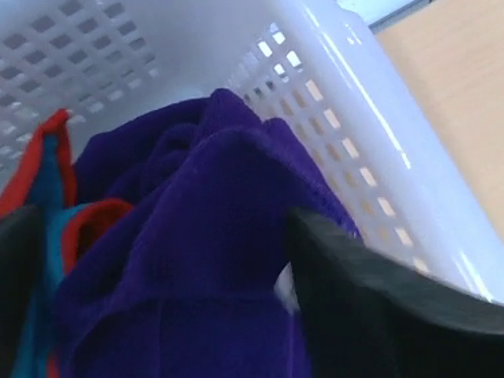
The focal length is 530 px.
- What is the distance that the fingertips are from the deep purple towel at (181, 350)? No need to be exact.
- 4 centimeters.
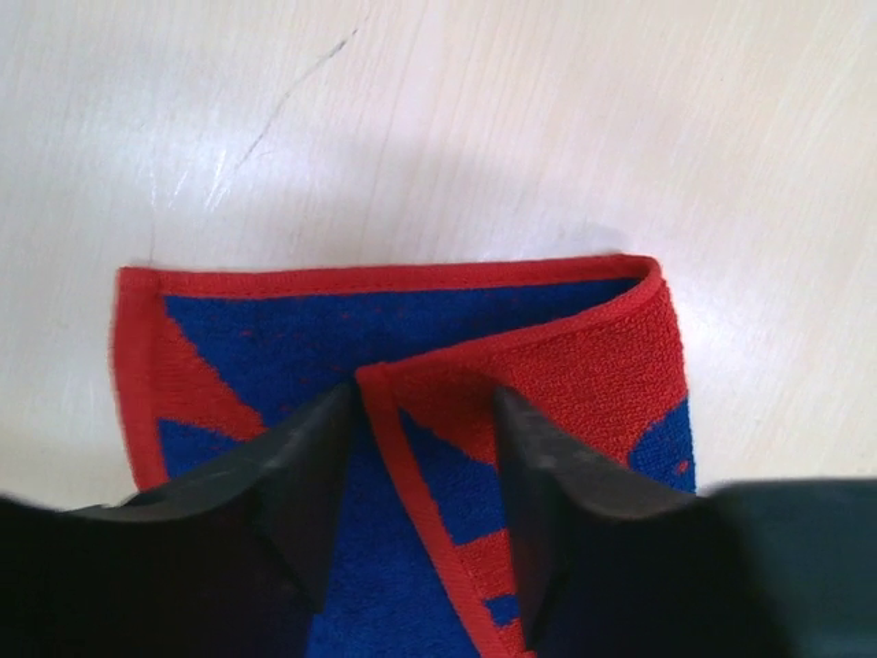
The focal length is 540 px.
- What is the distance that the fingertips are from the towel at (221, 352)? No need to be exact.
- 5 centimeters.
